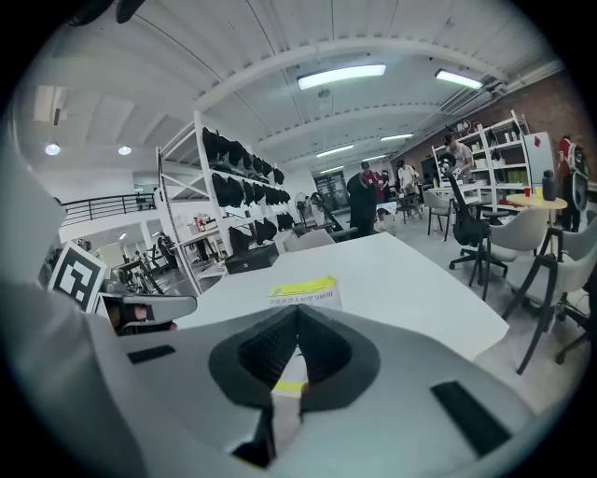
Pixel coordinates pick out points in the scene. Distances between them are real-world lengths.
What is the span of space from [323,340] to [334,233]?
0.906m

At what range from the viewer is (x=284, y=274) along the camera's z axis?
481mm

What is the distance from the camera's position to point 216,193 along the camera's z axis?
876 millimetres

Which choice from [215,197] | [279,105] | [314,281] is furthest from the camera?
[279,105]

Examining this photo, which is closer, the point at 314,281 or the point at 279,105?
the point at 314,281

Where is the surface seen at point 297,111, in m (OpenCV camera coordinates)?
(-0.028, -2.381, 2.177)

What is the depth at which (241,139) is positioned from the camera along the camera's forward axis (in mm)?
2429

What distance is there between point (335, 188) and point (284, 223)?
251.1cm

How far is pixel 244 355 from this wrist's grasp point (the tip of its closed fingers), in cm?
5.6

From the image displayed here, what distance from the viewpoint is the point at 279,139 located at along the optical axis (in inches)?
111.54

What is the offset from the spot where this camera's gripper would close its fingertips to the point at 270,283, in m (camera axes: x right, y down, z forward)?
(-0.088, 0.106, 0.344)

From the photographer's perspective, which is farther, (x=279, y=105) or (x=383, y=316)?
(x=279, y=105)

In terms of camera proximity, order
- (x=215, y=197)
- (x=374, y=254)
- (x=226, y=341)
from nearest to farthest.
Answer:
(x=226, y=341) < (x=374, y=254) < (x=215, y=197)

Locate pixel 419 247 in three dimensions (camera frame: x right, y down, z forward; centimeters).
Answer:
(177.9, 17.9, 169.5)

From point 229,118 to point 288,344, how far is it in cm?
291.3

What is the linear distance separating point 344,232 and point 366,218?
0.921ft

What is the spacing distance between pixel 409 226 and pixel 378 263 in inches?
123.14

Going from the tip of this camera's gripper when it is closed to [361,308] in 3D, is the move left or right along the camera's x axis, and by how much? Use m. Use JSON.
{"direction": "right", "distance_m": 0.125}

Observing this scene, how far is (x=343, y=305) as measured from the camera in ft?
0.843

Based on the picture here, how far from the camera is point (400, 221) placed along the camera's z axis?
9.969ft

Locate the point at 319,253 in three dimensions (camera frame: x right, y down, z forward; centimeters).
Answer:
(8.9, 7.5, 58.8)

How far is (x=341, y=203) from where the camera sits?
12.957 ft

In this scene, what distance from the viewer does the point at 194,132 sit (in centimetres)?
81.2

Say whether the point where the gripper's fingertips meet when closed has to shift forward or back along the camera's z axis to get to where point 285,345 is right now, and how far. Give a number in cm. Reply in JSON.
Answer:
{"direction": "back", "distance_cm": 1.9}

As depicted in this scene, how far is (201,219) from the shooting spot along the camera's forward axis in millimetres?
1038

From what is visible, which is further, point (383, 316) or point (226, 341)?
point (383, 316)

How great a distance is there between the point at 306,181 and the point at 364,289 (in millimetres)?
4137
